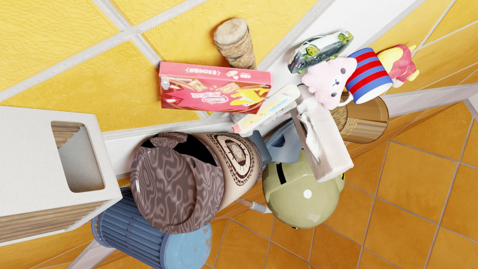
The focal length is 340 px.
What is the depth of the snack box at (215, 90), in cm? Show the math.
Edge pixels: (159, 84), (267, 94)
True span across the line of sight ≈ 13.9 cm
Span in pixels = √((267 - 159)² + (94 - 84)²) = 108 px
Distance = focal length · true span / span in pixels = 340 · 13.9 / 108 = 43.8 cm
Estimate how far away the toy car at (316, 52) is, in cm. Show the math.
Edge pixels: (287, 66), (353, 36)
True span across the line of sight ≈ 10.6 cm
Span in pixels = √((353 - 287)² + (66 - 36)²) = 72 px
Distance = focal length · true span / span in pixels = 340 · 10.6 / 72 = 50.1 cm
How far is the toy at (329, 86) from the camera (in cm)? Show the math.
Edge pixels: (301, 77), (349, 77)
True span across the line of sight ≈ 8.3 cm
Span in pixels = 349 - 301 = 48 px
Distance = focal length · true span / span in pixels = 340 · 8.3 / 48 = 58.8 cm
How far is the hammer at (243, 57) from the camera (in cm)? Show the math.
Edge pixels: (216, 28), (272, 121)
True span across the line of sight ≈ 16.3 cm
Span in pixels = √((272 - 216)² + (121 - 28)²) = 109 px
Distance = focal length · true span / span in pixels = 340 · 16.3 / 109 = 50.8 cm
